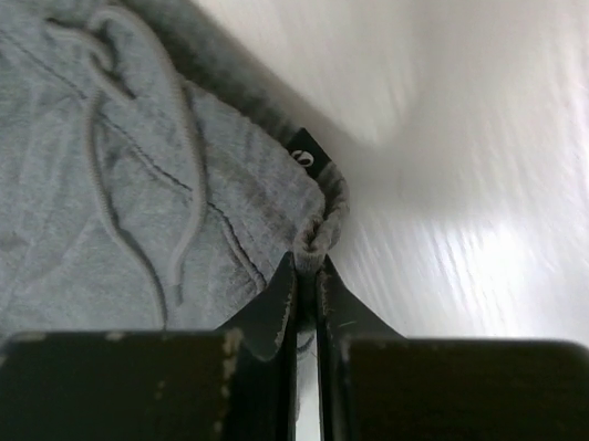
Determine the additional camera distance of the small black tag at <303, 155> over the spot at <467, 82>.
3.0 centimetres
